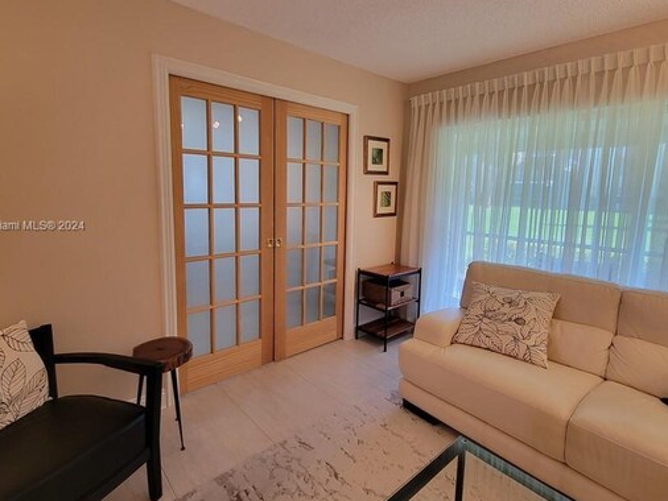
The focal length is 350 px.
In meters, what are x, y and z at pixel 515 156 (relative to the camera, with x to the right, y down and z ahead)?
(1.47, -0.77, 2.77)

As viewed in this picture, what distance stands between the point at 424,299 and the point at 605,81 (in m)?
2.25

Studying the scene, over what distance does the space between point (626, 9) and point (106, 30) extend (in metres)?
2.99

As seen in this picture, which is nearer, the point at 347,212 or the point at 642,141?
the point at 642,141

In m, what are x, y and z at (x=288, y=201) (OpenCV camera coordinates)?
(-0.37, -0.41, 2.83)

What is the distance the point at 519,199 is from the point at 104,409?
117 inches

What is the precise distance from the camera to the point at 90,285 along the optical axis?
1.96 m

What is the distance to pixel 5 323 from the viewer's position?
174cm

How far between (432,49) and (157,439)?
9.93ft

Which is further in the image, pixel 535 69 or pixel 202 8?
pixel 535 69

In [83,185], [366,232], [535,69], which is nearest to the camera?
[83,185]

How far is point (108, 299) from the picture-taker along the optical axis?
2027 mm

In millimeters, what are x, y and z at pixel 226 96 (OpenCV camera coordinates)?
(-737, -1065, 2339)

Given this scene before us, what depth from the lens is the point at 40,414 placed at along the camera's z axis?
1533 mm

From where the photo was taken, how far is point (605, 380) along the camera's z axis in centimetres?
196

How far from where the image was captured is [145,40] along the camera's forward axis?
6.34ft

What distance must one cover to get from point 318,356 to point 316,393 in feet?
1.83

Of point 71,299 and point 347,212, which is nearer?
point 71,299

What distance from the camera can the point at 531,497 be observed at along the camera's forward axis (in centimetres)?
148

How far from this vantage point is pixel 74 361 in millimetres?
1709

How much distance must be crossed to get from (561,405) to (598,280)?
983mm

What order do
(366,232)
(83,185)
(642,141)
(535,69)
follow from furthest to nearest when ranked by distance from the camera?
(366,232), (535,69), (642,141), (83,185)

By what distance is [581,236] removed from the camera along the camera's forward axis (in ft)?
8.22
